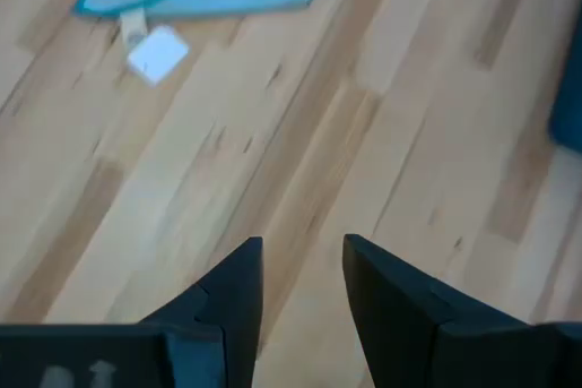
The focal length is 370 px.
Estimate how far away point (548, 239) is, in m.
0.344
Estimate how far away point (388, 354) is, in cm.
7.6
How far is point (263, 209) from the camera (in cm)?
32.9
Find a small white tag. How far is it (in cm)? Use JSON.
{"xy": [159, 52], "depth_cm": 34.4}
